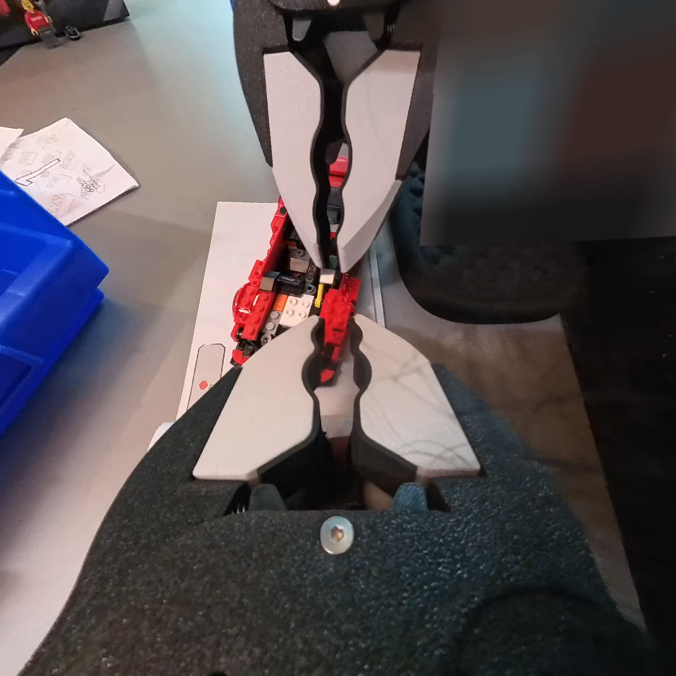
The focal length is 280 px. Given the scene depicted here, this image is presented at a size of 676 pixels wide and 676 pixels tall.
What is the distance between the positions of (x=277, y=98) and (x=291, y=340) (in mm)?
107

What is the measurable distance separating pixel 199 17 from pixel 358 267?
46.3 cm

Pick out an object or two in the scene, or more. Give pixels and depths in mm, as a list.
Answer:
- black mat (621, 384): 164 mm
- minifigure (36, 18): 319 mm
- blue bin (40, 292): 142 mm
- partly built red lego car (292, 303): 179 mm
- folded paper sheet (66, 171): 242 mm
- open instruction booklet (234, 263): 211 mm

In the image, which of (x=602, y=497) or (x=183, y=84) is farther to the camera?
(x=183, y=84)

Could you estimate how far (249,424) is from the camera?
0.075m

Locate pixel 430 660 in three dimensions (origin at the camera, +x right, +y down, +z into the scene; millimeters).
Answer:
(12, 42, 37)

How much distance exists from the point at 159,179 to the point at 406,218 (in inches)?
8.54

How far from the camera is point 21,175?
242 millimetres

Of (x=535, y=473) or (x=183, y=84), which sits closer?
(x=535, y=473)

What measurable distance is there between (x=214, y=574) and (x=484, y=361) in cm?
18.0

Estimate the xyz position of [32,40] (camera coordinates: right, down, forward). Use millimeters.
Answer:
(-367, -358, 341)

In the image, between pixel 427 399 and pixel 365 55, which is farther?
pixel 365 55

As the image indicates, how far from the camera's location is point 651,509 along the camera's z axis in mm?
142

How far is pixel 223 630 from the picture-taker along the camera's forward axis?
1.57 inches

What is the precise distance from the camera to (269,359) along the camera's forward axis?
0.324ft

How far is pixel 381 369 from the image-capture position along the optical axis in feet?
0.304

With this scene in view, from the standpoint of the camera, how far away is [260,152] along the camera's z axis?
267 millimetres

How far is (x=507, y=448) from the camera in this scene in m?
0.068
